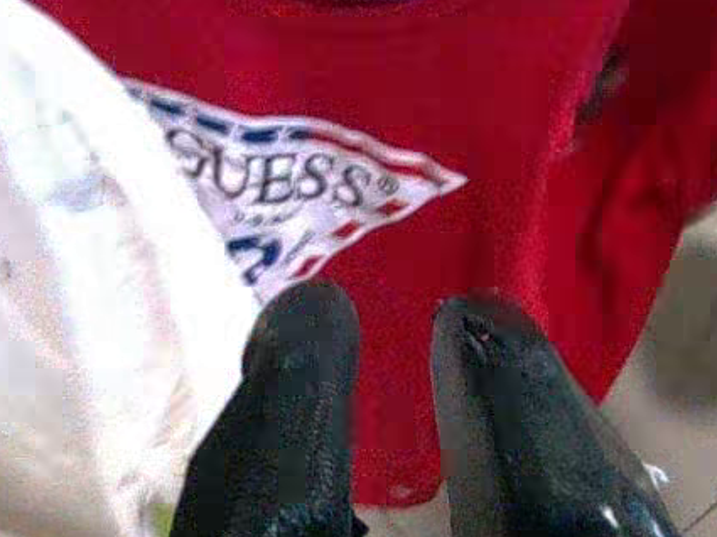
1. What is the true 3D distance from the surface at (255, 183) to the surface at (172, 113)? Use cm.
6.2 centimetres
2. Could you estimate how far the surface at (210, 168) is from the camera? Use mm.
409 millimetres
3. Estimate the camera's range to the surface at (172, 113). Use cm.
39.4 centimetres
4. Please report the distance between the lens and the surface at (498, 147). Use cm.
38.6 centimetres
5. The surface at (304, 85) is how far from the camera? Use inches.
14.8 inches
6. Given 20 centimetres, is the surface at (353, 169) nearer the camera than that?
no
